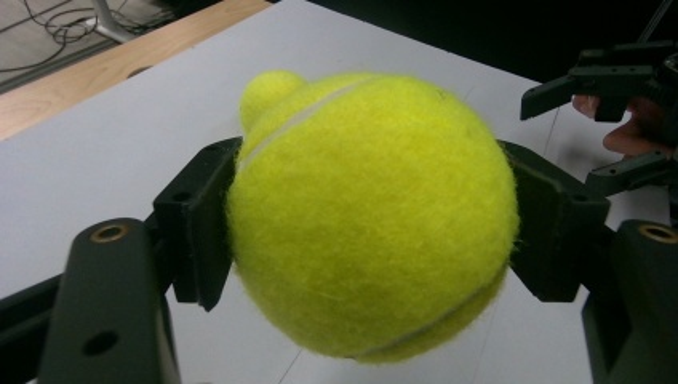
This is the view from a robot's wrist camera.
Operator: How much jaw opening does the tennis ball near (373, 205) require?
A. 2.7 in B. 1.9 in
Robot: A. 2.7 in
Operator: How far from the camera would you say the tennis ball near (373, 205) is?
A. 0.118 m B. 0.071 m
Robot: B. 0.071 m
